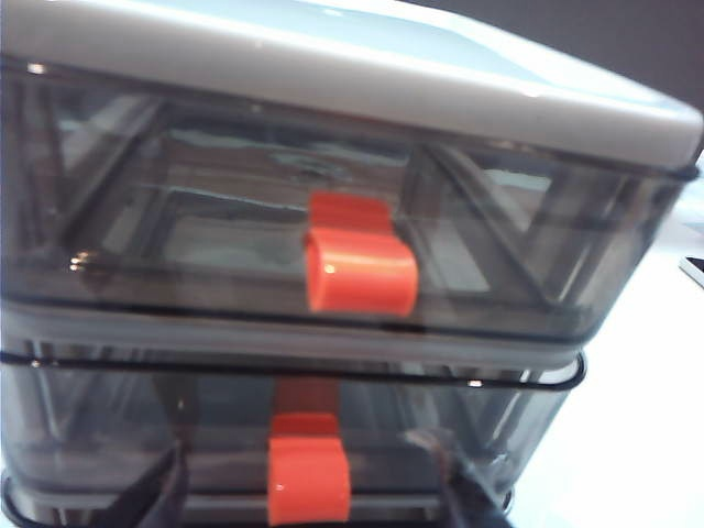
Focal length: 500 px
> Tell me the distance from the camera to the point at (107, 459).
Roughly 11 cm.
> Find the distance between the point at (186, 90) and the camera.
Close to 8 cm.
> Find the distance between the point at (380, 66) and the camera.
I'd say 8 cm.
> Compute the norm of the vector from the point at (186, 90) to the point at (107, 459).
I'd say 8 cm.
